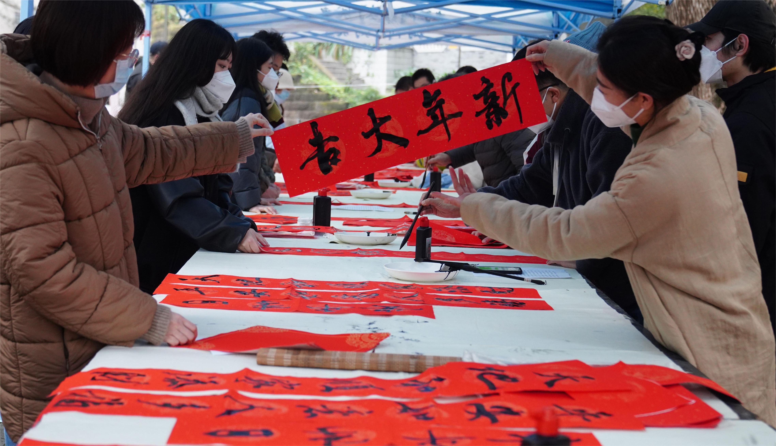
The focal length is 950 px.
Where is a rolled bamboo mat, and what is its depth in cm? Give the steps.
Pixel: (349, 359)
Endpoints: (256, 356), (459, 359)
Apparent size = √((459 - 256)² + (359 - 356)²) = 203 px
Real size ≈ 36.9 cm
Depth = focal length · real size / apparent size = 950 · 36.9 / 203 = 172.7 cm
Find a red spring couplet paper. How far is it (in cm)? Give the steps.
Pixel: (366, 384)
Endpoints: (56, 392), (626, 380)
Apparent size = √((626 - 56)² + (392 - 380)²) = 570 px
Real size ≈ 99.0 cm
Depth = focal length · real size / apparent size = 950 · 99.0 / 570 = 165.0 cm
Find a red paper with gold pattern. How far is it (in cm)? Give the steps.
Pixel: (340, 286)
Endpoints: (166, 280), (539, 295)
Apparent size = √((539 - 166)² + (295 - 280)²) = 373 px
Real size ≈ 89.4 cm
Depth = focal length · real size / apparent size = 950 · 89.4 / 373 = 227.7 cm
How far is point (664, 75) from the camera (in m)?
1.837
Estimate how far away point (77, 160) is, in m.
1.763
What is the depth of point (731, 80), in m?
2.652
